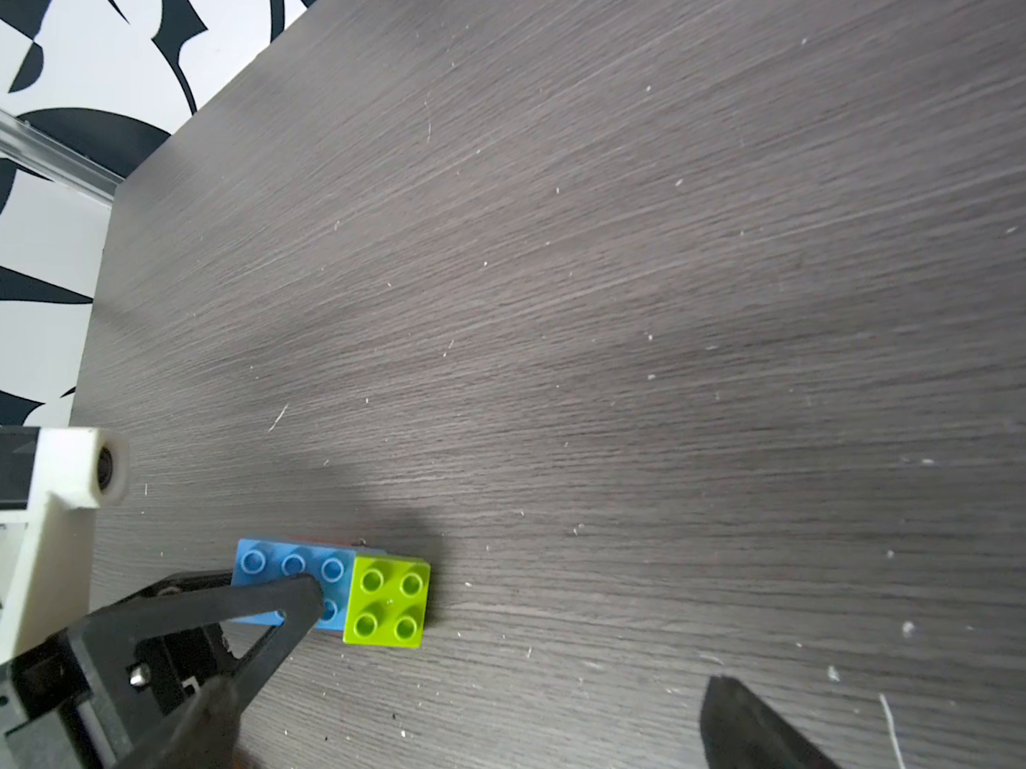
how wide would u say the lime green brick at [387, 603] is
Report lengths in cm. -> about 3.1 centimeters
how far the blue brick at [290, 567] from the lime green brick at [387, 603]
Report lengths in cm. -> about 4.3 centimeters
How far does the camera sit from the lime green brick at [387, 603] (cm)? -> about 19.8 centimeters
